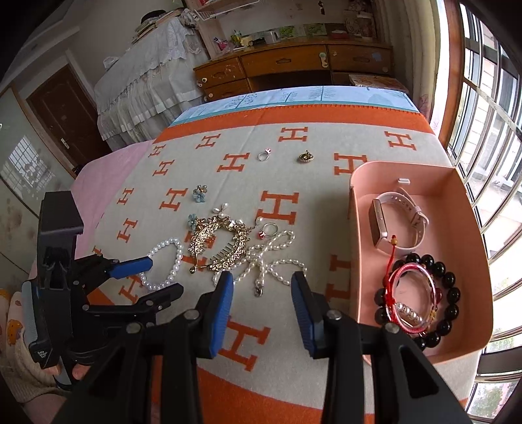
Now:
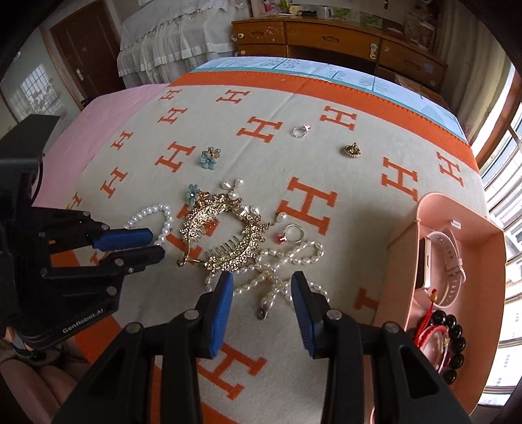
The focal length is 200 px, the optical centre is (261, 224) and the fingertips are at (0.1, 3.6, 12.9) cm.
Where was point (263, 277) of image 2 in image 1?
[253, 264]
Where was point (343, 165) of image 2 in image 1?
[300, 170]
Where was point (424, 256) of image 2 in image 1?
[375, 213]
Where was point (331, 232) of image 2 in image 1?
[299, 221]
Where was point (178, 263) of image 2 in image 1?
[190, 270]
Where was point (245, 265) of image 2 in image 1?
[239, 259]
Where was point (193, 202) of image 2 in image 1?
[194, 227]
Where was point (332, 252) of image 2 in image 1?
[301, 235]
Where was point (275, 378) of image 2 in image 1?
[280, 342]
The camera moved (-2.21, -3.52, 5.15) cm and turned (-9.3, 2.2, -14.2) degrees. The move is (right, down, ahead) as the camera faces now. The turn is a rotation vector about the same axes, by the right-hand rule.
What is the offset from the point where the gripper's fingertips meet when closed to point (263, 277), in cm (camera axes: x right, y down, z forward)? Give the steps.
In image 1: (253, 264)
Lens distortion: small
With the camera's turn undone = (253, 264) rotated by (9.3, -2.2, 14.2) degrees = (240, 227)
Disparity in y = 227 − 277 = -50 px
Pixels from centre = 227 − 224 = 3 px
Depth = (focal length × move down − pixels from centre × move ahead) / disparity = (200 × (-3.52) − 3 × 5.15) / (-50) = (-704 − 15.45) / (-50) = -719.45 / (-50) = 14.4 cm
Right of the camera = (x − centre x) × depth / focal length = (263 − 261) × 14.4 / 200 = 0.1 cm
Down from the camera = (y − centre y) × depth / focal length = (277 − 224) × 14.4 / 200 = 3.8 cm
From the fingertips = (right, down, depth) − fingertips = (0.1, 3.8, 14.4) − (0.1, 3.6, 12.9) = (0.0, 0.2, 1.5) cm
Would closing now pinch that exact spot? maybe
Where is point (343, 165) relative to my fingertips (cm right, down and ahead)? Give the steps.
In image 1: (300, 170)
Lens distortion: too large to triangulate
Depth ≈ 18.7 cm
Right of the camera ≈ 8.4 cm
Down from the camera ≈ -6.1 cm
From the fingertips = (right, down, depth) − fingertips = (8.4, -6.1, 18.7) − (0.1, 3.6, 12.9) = (8.3, -9.7, 5.8) cm
Would closing now pinch that exact spot? no
